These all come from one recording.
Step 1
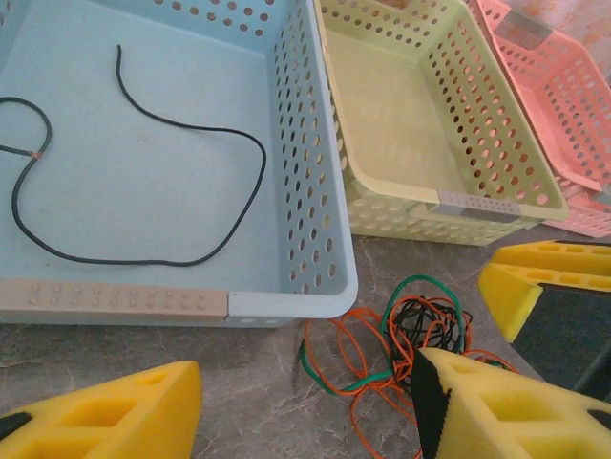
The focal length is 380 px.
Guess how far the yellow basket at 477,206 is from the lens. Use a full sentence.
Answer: The yellow basket at 477,206 lies at roughly 25.6 cm from the camera.
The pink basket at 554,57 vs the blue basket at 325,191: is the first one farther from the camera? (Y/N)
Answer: Y
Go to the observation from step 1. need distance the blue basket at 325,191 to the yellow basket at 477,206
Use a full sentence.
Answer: The blue basket at 325,191 and the yellow basket at 477,206 are 11.3 cm apart.
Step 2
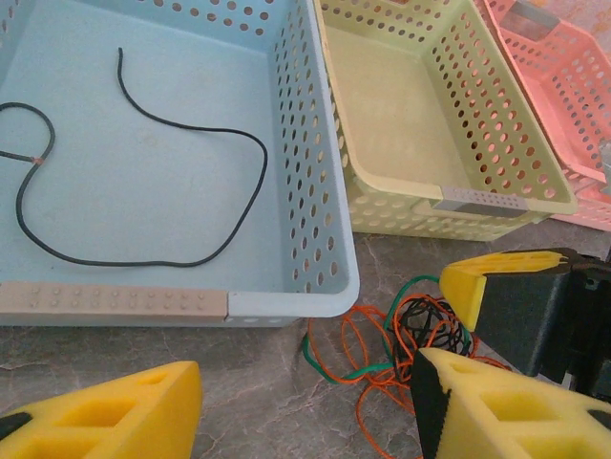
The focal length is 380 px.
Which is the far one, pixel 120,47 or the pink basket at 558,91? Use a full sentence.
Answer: In terms of distance to the camera, between pixel 120,47 and the pink basket at 558,91 the larger belongs to the pink basket at 558,91.
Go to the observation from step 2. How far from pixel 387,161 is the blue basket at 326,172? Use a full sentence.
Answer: The blue basket at 326,172 and pixel 387,161 sit about 15.4 cm from each other.
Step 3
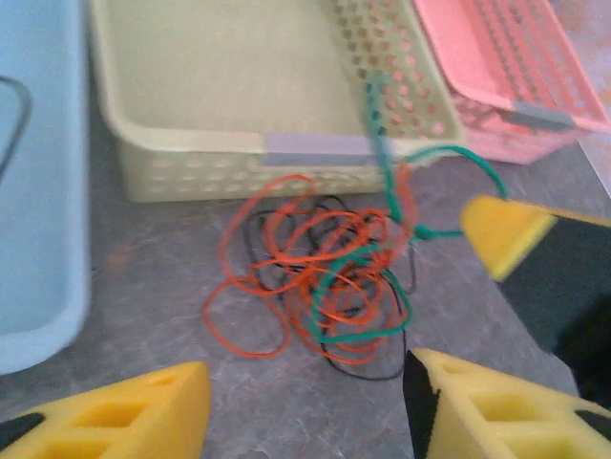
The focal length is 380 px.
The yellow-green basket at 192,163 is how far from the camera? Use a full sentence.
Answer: Seen from the camera, the yellow-green basket at 192,163 lies at a depth of 18.7 cm.
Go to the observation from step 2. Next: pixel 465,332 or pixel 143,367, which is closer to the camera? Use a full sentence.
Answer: The nearer to the camera, of pixel 465,332 and pixel 143,367, is pixel 143,367.
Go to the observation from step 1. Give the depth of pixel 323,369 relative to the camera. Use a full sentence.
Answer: The camera is separated from pixel 323,369 by 24.7 cm.
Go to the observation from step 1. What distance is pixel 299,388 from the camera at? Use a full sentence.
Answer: Looking through the camera, pixel 299,388 is about 23.5 cm away.
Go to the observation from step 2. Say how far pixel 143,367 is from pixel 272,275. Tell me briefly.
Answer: Straight-line distance, pixel 143,367 to pixel 272,275: 9.6 cm.
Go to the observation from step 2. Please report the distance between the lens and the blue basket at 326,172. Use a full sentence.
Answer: The blue basket at 326,172 is at a depth of 22.3 cm.
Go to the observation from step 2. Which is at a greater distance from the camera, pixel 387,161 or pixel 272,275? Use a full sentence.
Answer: For pixel 387,161 versus pixel 272,275, the deeper object is pixel 387,161.
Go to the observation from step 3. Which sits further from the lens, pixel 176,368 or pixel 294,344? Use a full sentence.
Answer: Comparing how far pixel 294,344 and pixel 176,368 are from the camera, the farther is pixel 294,344.
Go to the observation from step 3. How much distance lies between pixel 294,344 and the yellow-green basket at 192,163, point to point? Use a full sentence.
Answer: A string stretched from pixel 294,344 to the yellow-green basket at 192,163 would measure 12.2 cm.
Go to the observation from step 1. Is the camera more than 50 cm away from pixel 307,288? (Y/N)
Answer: N
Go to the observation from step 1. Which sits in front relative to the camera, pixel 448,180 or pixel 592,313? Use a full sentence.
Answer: In the depth comparison of pixel 448,180 and pixel 592,313, the closer one is pixel 592,313.
